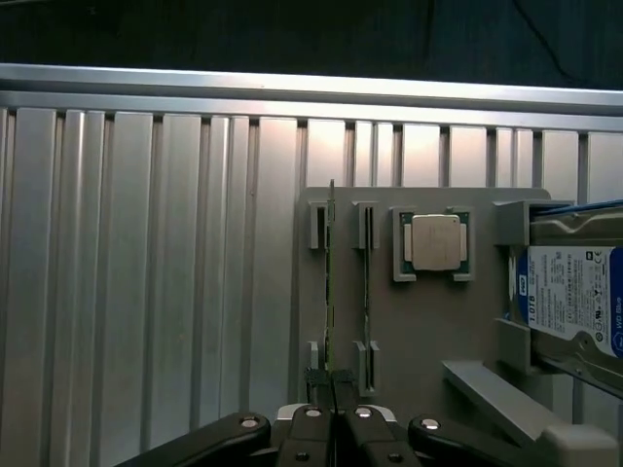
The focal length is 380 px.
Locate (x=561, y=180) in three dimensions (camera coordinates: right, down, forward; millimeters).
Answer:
(213, -49, 322)

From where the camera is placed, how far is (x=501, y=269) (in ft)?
1.02

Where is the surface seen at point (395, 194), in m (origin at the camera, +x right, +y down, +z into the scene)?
(0.069, -0.036, 0.311)

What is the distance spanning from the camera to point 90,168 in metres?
0.31

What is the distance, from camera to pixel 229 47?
1173mm

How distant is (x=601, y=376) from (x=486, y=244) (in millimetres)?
124

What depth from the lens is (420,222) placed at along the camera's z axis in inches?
11.66

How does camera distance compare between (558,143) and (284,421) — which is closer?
(284,421)

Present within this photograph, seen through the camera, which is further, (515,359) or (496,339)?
(496,339)

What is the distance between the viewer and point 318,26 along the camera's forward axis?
3.901 feet

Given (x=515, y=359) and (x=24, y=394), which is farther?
(x=24, y=394)

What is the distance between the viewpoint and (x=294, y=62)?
117.9 centimetres

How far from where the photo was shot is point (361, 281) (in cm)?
30.8

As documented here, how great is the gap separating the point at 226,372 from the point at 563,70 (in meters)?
1.43

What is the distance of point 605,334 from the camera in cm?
20.8

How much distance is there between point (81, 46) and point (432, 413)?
136.8 cm

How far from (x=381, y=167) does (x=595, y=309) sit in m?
0.18
